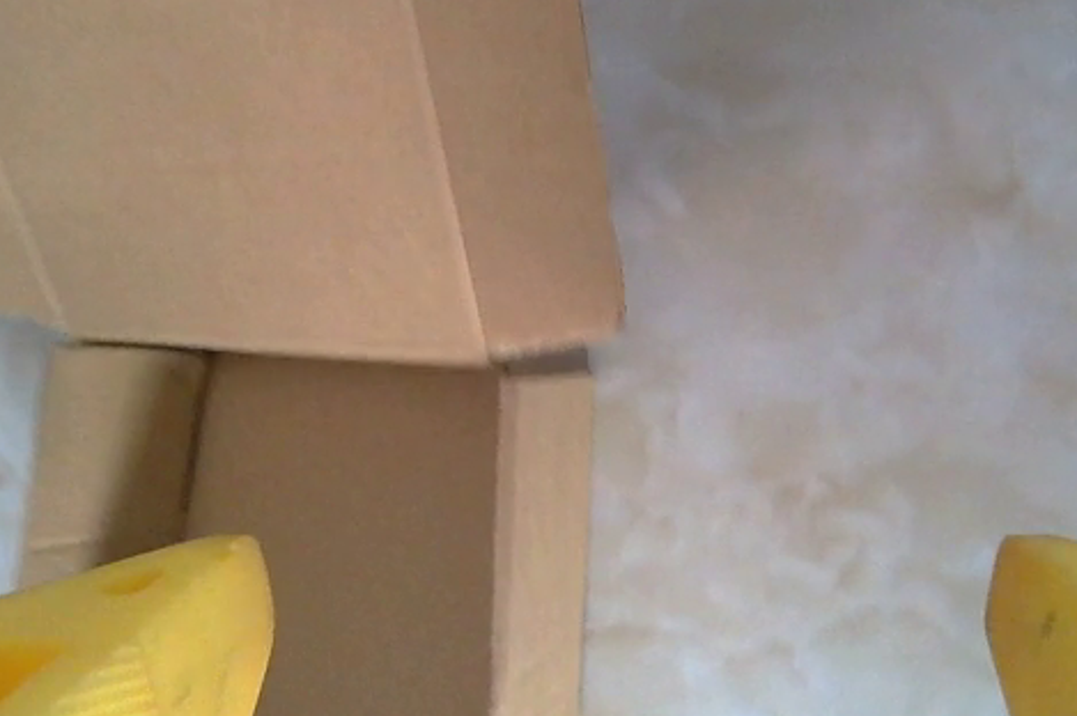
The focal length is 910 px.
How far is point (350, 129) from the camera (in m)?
0.19
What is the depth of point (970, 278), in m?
0.22
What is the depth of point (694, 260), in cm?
24.6
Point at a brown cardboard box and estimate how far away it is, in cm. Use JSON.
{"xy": [122, 405], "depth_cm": 27.4}
